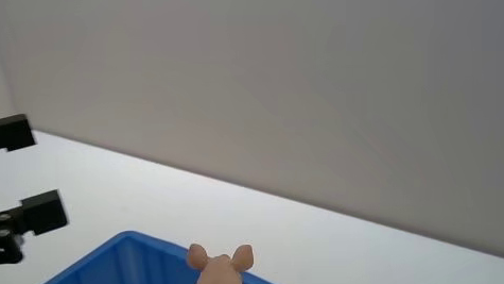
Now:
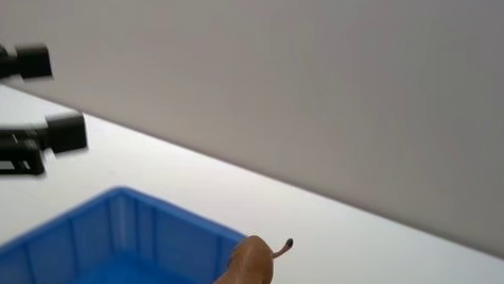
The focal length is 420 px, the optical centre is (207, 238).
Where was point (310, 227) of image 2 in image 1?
[331, 249]
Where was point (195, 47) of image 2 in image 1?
[197, 73]
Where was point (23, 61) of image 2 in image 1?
[5, 132]
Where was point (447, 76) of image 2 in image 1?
[463, 76]
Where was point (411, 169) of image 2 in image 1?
[435, 178]
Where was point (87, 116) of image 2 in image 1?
[102, 151]
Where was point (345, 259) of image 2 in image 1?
[370, 282]
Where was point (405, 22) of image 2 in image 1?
[411, 25]
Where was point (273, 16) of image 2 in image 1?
[271, 34]
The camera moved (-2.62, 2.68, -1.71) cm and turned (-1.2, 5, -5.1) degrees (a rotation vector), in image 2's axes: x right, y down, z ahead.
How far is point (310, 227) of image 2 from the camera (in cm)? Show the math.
Same point in image 1: (331, 249)
Lens distortion: small
With the camera's turn undone = (331, 249) rotated by (1.2, -5, 5.1) degrees = (291, 249)
Shift in y = 249 - 227 = 22 px
Pixels from centre = 249 - 238 = 11 px
Depth = (focal length * move down - pixels from centre * move ahead) / shift = (420 * 2.68 - 11 * (-1.71)) / 22 = (1125.6 - (-18.81)) / 22 = 1144.41 / 22 = 52.0 cm
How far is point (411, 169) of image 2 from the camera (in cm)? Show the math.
Same point in image 1: (435, 178)
Lens distortion: small
With the camera's turn undone = (435, 178) rotated by (1.2, -5, 5.1) degrees = (395, 190)
Shift in y = 190 - 169 = 21 px
Pixels from centre = 190 - 238 = -48 px
Depth = (focal length * move down - pixels from centre * move ahead) / shift = (420 * 2.68 - (-48) * (-1.71)) / 21 = (1125.6 - 82.08) / 21 = 1043.52 / 21 = 49.7 cm
